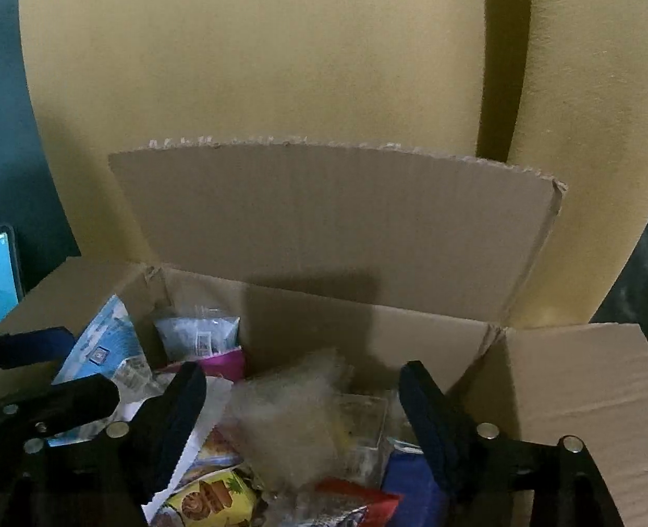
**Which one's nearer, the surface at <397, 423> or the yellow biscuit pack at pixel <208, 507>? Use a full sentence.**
For the surface at <397, 423> versus the yellow biscuit pack at pixel <208, 507>, closer to the camera is the yellow biscuit pack at pixel <208, 507>.

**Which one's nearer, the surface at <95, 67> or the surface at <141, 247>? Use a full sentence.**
For the surface at <95, 67> versus the surface at <141, 247>, closer to the camera is the surface at <95, 67>.

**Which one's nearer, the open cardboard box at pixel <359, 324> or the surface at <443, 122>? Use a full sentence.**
For the open cardboard box at pixel <359, 324> versus the surface at <443, 122>, closer to the camera is the surface at <443, 122>.

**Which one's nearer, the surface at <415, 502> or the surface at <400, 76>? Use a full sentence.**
For the surface at <415, 502> versus the surface at <400, 76>, closer to the camera is the surface at <400, 76>.

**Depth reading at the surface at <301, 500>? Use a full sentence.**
The distance between the lens and the surface at <301, 500> is 15.1 centimeters.

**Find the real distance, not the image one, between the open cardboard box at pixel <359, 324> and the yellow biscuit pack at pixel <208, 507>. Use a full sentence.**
Measured in 3D, the distance from the open cardboard box at pixel <359, 324> to the yellow biscuit pack at pixel <208, 507> is 16.8 centimeters.

